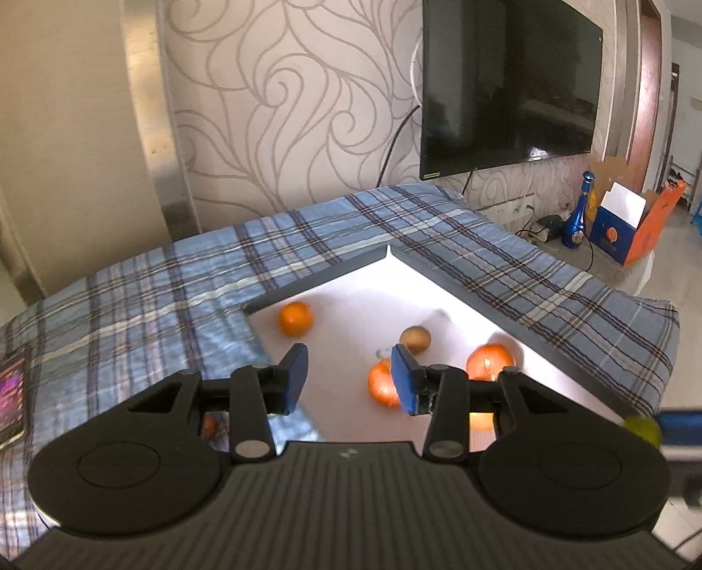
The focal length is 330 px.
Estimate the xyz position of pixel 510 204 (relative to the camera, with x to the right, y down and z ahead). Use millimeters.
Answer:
(550, -246, 1017)

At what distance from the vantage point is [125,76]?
335 millimetres

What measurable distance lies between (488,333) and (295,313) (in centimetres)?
17.9

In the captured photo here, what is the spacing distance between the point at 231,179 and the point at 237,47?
251 mm

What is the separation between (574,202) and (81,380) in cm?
182.5

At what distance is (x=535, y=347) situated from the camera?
0.235 metres

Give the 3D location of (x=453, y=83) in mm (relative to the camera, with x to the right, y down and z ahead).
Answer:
(216, -402, 576)

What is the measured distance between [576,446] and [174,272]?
0.448m

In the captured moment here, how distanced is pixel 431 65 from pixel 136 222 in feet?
2.015

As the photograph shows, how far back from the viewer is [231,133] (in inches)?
20.52

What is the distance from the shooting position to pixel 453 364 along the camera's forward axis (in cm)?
27.0

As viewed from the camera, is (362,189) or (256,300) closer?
(256,300)

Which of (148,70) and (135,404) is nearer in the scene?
(135,404)

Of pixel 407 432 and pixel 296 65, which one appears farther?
pixel 296 65

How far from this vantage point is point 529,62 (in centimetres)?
63.1

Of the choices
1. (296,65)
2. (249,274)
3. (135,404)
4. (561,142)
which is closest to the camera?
(135,404)

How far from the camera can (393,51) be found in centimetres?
56.9

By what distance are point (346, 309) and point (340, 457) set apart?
27.5 centimetres

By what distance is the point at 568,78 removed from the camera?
0.737 meters

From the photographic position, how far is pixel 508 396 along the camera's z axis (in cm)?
7.7

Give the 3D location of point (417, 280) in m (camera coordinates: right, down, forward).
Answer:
(0.071, 0.006, 0.338)

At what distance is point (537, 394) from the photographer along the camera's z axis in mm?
77

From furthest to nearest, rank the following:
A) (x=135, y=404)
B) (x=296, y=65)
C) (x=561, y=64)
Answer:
1. (x=561, y=64)
2. (x=296, y=65)
3. (x=135, y=404)
